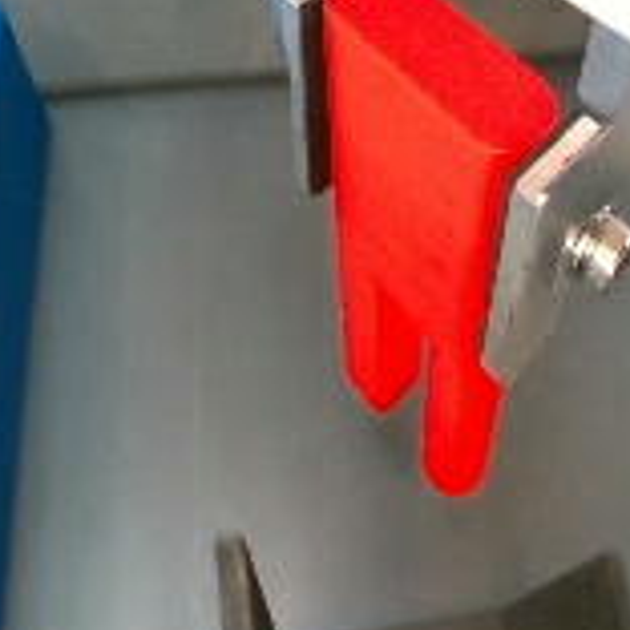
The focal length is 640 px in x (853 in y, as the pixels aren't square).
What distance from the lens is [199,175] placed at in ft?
0.977

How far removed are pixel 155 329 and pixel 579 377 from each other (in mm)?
168

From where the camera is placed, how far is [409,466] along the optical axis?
22.4 centimetres

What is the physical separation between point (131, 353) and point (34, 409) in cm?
3.8

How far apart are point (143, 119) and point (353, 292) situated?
182mm

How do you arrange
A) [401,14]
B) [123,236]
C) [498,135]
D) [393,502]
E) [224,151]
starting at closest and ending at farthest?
1. [498,135]
2. [401,14]
3. [393,502]
4. [123,236]
5. [224,151]

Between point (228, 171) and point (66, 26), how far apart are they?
0.310 ft

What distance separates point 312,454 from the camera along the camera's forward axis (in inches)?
9.04

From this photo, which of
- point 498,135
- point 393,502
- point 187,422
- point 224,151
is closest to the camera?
point 498,135

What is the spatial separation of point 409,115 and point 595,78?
36mm

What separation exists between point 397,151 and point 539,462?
0.128 meters

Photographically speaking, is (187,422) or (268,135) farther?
(268,135)

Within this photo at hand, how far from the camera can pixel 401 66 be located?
123 millimetres

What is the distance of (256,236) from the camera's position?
279 millimetres

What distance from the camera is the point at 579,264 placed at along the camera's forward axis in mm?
107

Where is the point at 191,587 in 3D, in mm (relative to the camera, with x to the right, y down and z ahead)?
(-41, 68, 211)

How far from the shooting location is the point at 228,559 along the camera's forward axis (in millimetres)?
138

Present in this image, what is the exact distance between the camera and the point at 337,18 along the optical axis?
133 mm

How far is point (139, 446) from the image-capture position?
236 mm

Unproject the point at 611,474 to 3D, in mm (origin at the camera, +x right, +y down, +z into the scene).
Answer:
(107, 43, 216)

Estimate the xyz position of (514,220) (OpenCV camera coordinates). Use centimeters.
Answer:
(3.4, -1.2, 10.7)

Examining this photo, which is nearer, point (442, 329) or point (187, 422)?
point (442, 329)
